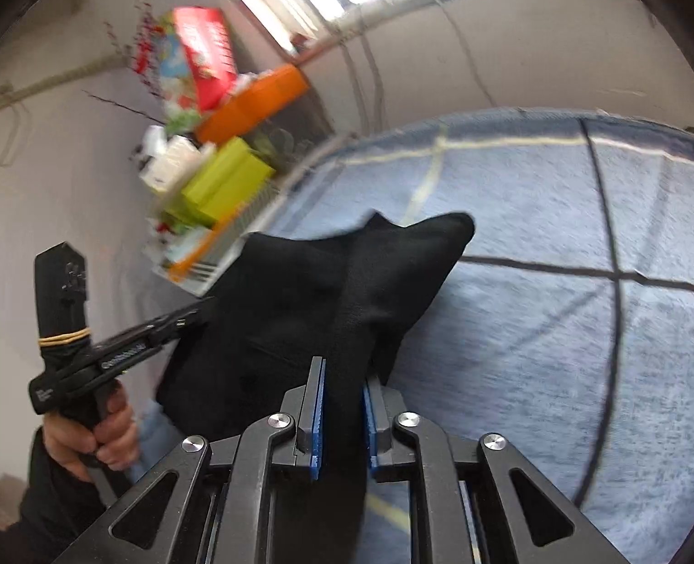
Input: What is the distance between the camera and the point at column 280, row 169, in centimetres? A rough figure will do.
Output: 54 centimetres
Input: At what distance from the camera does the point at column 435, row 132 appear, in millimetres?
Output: 289 millimetres
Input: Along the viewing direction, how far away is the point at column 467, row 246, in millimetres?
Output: 181 millimetres
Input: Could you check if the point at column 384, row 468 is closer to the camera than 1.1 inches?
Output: no
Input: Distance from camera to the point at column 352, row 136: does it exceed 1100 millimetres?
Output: no
